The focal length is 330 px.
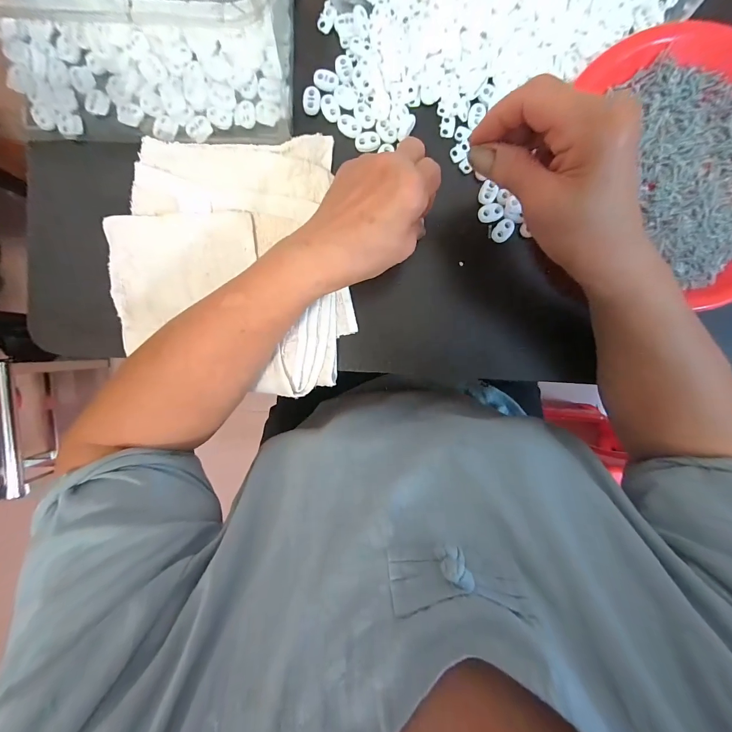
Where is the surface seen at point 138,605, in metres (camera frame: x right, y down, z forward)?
(-0.118, 0.124, 0.171)

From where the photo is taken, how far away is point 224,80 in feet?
0.931

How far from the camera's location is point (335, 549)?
0.196 m

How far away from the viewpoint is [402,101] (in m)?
0.290

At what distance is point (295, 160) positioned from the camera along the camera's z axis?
282mm

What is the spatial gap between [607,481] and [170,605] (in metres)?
0.315

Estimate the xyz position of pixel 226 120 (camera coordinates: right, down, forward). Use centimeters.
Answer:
(-12.3, -21.6, 29.0)

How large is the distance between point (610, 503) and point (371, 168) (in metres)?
0.286

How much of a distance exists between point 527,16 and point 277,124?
22.3 centimetres

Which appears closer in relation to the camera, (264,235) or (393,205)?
(393,205)

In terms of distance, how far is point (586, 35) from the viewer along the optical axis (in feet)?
0.903

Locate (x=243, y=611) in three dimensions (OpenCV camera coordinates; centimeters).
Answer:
(-6.5, 12.9, 17.3)

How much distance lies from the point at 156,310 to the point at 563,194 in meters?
0.312

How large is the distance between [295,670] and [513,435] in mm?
226

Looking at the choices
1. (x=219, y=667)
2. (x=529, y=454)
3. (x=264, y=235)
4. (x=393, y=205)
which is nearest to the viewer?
(x=219, y=667)

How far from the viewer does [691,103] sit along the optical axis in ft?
0.945

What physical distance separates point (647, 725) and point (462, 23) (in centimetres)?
45.0

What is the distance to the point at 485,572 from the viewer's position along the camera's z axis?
18.3cm

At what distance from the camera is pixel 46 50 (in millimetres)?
285

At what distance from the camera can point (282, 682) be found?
0.488ft

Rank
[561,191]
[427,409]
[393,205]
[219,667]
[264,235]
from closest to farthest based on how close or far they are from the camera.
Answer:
[219,667] → [561,191] → [393,205] → [264,235] → [427,409]

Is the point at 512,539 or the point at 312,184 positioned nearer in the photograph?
the point at 512,539

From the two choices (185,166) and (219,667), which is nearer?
(219,667)
